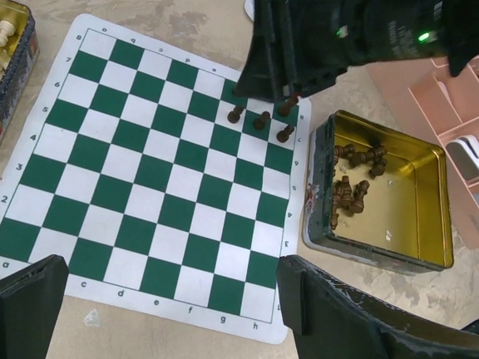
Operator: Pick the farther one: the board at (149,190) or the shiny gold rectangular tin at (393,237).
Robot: the shiny gold rectangular tin
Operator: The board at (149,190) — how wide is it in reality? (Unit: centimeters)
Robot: 33.1cm
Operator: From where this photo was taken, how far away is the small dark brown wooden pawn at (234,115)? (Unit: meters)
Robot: 0.447m
